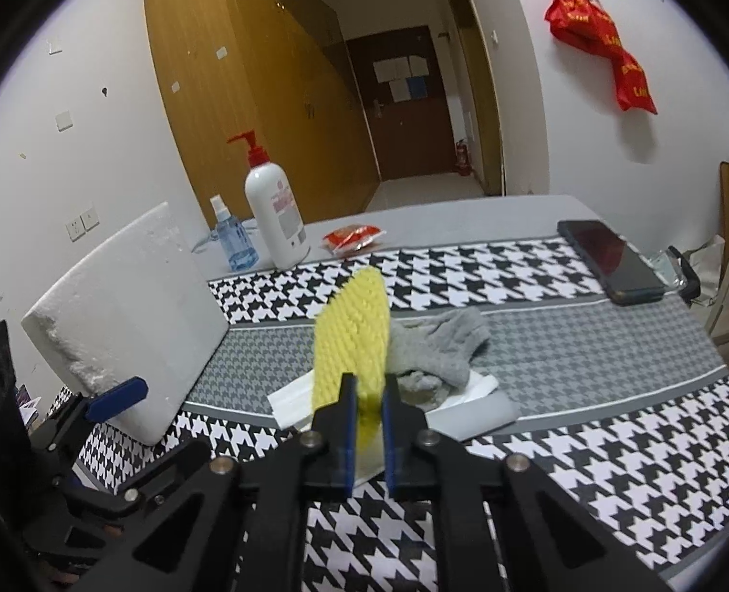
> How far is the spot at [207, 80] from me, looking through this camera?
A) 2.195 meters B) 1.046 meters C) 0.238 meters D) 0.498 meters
B
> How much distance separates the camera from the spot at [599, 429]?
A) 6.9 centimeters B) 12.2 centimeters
B
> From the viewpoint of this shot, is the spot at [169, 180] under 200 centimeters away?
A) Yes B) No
A
